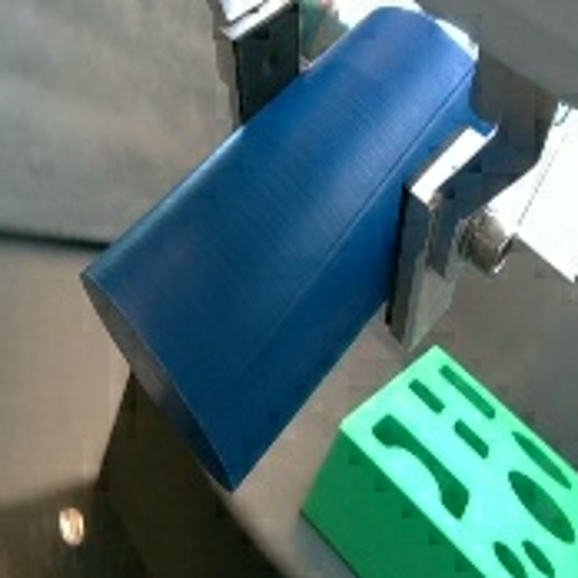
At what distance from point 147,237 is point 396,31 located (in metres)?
0.074

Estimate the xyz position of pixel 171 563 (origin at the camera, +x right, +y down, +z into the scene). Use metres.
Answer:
(-0.047, 0.081, 0.202)

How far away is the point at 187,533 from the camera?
19.7 cm

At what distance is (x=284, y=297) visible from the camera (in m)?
0.105

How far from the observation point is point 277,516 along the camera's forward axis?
11.25 inches

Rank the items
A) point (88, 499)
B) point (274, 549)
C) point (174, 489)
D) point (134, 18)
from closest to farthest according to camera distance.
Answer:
point (274, 549) < point (174, 489) < point (88, 499) < point (134, 18)

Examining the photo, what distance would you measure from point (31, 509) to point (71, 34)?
0.296 metres

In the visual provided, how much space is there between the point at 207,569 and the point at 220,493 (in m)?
0.023

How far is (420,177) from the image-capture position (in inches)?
4.46

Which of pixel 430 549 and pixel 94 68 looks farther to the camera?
pixel 94 68

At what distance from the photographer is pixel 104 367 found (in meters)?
0.304

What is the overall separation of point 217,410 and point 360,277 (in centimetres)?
3.8

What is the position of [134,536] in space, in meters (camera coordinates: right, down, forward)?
(-0.065, 0.078, 0.216)

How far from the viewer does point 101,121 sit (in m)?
0.411

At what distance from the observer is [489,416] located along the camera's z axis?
438 millimetres

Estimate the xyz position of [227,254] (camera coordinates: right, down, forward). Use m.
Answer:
(-0.012, -0.005, 0.105)

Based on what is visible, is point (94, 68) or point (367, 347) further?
point (367, 347)

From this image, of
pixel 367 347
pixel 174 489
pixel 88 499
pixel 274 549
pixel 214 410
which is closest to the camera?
pixel 214 410

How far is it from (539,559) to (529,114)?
10.68 inches

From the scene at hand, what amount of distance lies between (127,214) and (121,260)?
0.323m

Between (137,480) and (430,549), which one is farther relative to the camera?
(430,549)

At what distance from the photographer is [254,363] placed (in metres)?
0.102

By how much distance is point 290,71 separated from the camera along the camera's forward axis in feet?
0.457
